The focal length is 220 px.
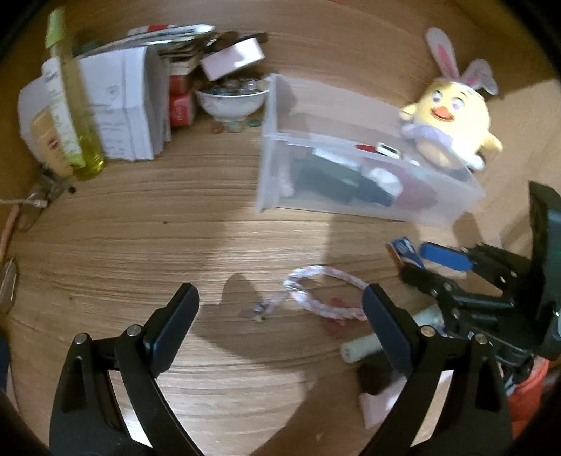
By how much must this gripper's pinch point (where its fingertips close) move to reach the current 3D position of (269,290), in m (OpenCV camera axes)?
(-0.007, 0.011, 0.019)

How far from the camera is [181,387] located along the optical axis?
9.7cm

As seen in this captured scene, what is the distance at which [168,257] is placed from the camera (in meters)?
0.15

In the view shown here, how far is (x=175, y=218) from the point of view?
0.562ft

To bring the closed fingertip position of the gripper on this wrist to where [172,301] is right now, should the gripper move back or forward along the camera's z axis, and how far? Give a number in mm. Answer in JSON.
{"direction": "back", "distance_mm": 45}

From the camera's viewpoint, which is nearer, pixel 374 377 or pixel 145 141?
pixel 374 377

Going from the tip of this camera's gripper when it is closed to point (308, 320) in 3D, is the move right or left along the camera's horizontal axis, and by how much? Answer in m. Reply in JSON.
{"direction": "right", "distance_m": 0.020}

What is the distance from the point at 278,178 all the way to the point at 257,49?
0.19 metres

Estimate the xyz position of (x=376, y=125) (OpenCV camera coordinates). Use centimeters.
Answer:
(14.3, -15.0, 27.2)

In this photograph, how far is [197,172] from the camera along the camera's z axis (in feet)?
0.68

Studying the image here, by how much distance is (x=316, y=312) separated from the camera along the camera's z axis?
0.14 m

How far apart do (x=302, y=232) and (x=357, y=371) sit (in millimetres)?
123

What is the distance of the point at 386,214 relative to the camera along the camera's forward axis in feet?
0.67

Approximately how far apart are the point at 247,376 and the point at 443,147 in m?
0.38

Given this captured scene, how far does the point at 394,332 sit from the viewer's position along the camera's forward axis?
2.74 inches

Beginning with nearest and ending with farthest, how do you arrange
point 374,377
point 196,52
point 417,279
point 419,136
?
point 374,377, point 417,279, point 196,52, point 419,136

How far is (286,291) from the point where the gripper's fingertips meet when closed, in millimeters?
24

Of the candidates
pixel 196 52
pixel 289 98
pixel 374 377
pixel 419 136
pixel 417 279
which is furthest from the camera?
pixel 419 136

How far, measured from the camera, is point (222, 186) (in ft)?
0.66

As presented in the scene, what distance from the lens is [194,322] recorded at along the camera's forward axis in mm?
126

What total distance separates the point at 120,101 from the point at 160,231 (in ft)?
0.46

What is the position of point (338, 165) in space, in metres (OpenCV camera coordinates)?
(0.043, -0.044, 0.148)

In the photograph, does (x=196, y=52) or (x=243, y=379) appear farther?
(x=196, y=52)

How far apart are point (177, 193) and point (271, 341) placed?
15.3 cm

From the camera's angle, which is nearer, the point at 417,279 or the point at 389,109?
the point at 417,279

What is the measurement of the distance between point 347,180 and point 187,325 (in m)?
0.15

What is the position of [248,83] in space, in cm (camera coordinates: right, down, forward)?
(-4.1, -18.4, 23.1)
